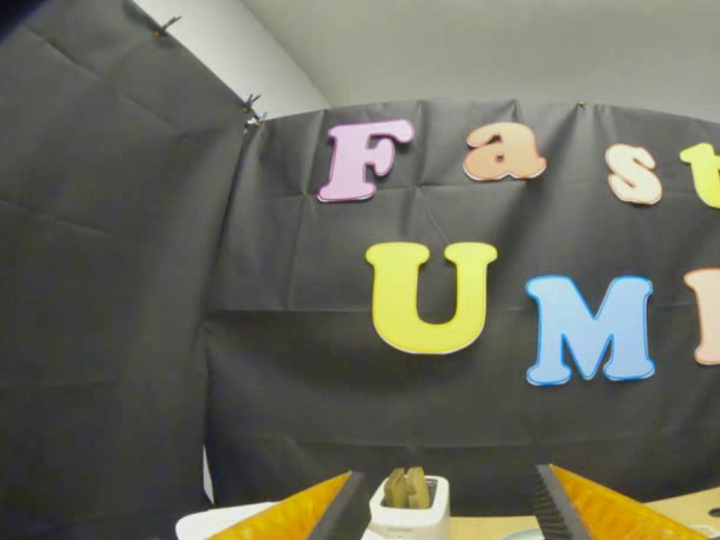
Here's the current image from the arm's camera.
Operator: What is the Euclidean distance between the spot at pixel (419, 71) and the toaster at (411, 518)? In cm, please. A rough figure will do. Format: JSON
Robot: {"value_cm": 310}
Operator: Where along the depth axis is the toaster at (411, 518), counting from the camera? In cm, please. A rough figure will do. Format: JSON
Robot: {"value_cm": 49}
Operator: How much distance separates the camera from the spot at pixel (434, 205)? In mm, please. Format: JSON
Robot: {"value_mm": 1111}
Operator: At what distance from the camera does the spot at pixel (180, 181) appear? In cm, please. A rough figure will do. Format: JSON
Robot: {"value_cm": 114}
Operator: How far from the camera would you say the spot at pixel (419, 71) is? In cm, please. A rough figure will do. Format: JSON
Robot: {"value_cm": 259}
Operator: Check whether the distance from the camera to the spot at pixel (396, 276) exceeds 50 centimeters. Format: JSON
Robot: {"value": true}
